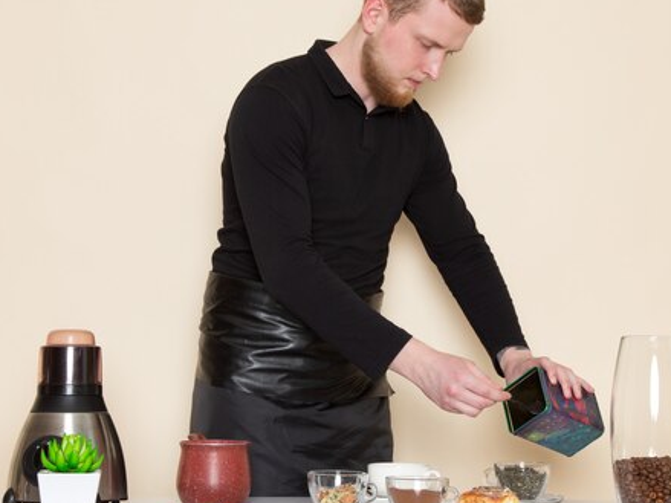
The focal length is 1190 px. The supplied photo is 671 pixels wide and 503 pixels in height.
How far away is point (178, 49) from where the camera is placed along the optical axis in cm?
285

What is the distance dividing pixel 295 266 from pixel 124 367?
0.90 metres

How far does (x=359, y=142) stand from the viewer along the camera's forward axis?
238 cm

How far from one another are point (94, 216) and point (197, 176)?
0.87 feet

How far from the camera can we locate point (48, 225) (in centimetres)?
285

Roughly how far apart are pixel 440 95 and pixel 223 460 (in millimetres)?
1347

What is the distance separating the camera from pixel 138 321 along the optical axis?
111 inches

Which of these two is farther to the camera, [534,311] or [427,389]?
[534,311]

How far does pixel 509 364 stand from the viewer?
239cm

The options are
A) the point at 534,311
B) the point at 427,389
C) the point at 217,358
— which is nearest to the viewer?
the point at 427,389

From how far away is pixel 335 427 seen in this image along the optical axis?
2.35m

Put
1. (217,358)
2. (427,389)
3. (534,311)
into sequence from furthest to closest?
1. (534,311)
2. (217,358)
3. (427,389)

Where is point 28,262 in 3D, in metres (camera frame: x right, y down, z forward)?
(-0.73, 0.03, 2.84)

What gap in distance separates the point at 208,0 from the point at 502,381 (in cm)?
117

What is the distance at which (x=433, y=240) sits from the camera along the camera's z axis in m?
2.62

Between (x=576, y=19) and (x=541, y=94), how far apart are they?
0.20 metres

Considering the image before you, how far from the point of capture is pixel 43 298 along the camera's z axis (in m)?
2.83

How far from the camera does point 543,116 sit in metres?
2.83

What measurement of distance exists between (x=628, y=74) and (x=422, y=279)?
2.29 feet

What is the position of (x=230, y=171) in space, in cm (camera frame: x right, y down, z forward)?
(-22, -16, 243)

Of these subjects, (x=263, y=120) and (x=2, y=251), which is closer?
(x=263, y=120)

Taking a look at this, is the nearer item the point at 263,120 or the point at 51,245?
the point at 263,120

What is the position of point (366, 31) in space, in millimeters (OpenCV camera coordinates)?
(61, -443, 2378)
